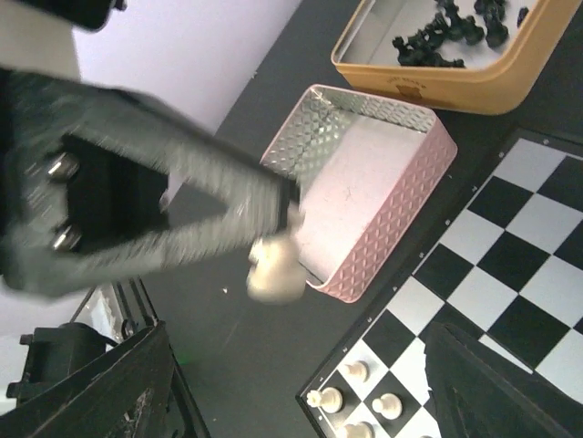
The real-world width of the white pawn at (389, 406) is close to 2.0 cm.
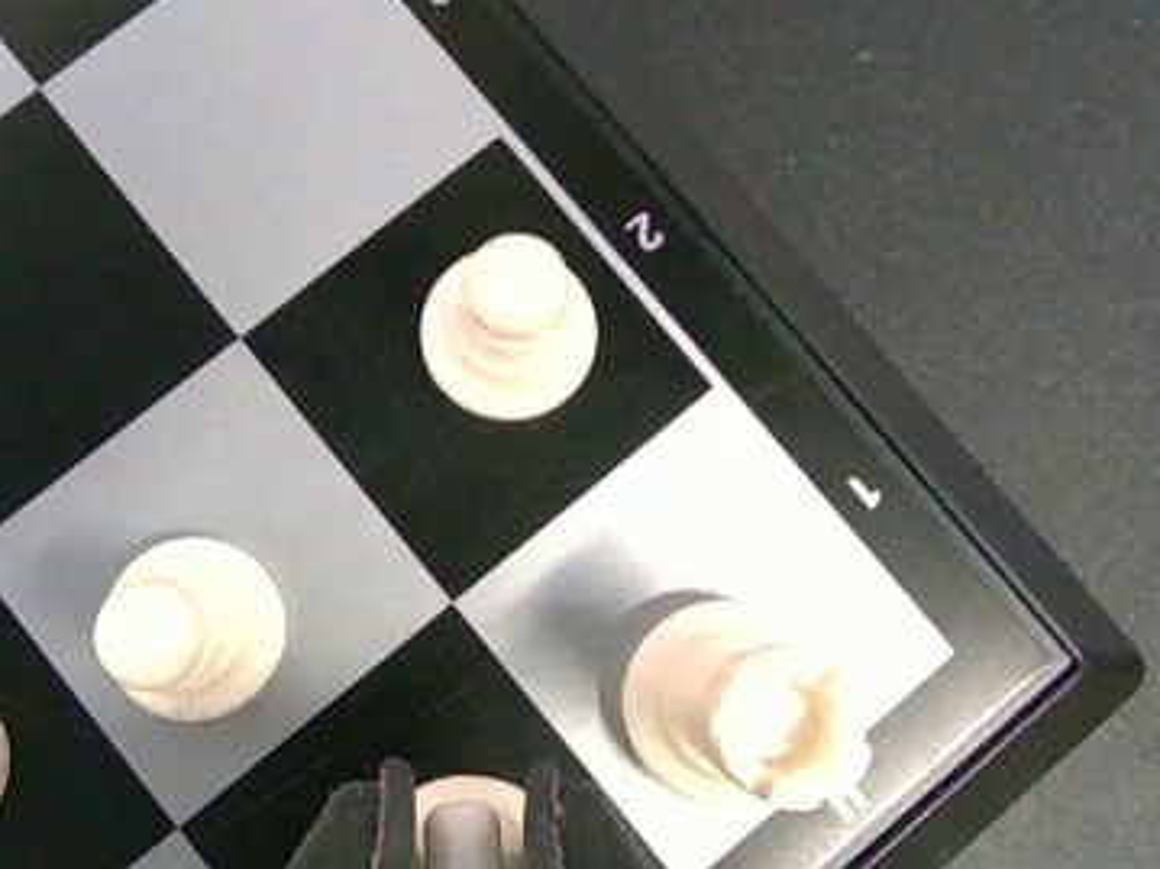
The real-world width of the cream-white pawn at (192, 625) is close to 1.6 cm.
